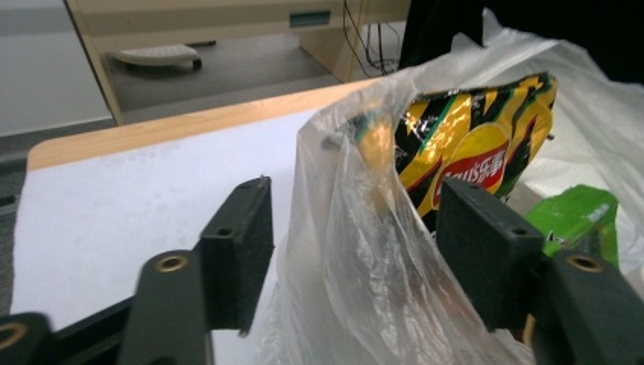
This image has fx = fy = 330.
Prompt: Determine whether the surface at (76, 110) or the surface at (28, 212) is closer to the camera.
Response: The nearer one is the surface at (28, 212).

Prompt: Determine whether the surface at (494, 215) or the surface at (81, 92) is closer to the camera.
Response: The nearer one is the surface at (494, 215).

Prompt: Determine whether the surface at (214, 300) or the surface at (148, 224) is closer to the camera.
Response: The nearer one is the surface at (214, 300).

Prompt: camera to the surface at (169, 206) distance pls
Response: Around 0.344 m.

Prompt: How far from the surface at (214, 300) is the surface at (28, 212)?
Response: 0.365 m or so.

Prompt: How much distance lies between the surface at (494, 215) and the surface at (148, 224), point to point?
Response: Roughly 0.328 m in a straight line.

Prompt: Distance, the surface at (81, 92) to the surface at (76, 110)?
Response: My estimate is 0.077 m.

